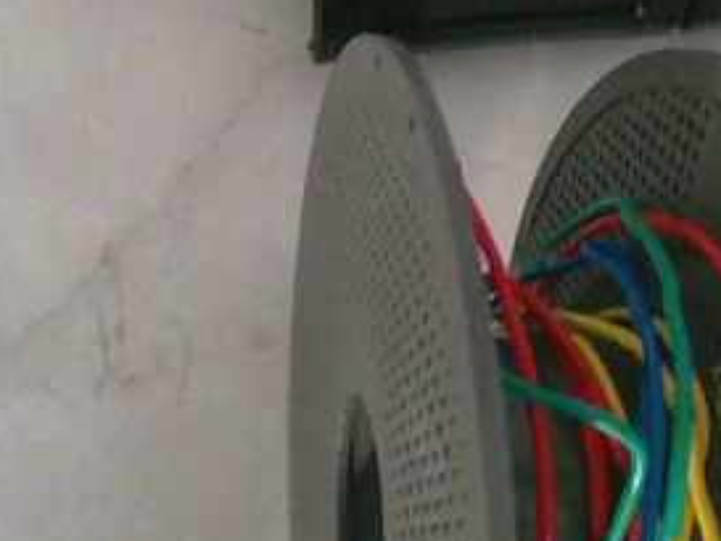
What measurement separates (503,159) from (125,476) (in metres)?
0.156

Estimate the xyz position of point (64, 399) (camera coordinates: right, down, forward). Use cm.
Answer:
(-8.7, 3.8, 30.5)

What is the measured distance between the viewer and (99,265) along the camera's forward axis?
1.028 feet

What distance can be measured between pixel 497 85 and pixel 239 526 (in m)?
0.165

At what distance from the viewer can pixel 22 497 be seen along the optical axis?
29.9 cm

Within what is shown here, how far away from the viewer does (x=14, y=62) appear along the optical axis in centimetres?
31.8

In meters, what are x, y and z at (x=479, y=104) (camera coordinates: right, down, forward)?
(0.039, -0.055, 0.344)

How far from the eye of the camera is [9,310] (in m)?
0.306

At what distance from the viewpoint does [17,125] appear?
0.315 meters

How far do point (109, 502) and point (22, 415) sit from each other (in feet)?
0.118

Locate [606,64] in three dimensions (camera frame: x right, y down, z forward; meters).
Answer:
(0.084, -0.071, 0.356)

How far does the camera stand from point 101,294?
312 mm

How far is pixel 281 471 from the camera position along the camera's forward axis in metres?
0.313

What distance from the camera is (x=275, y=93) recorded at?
1.091 ft

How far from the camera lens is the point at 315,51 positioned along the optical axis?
0.307m
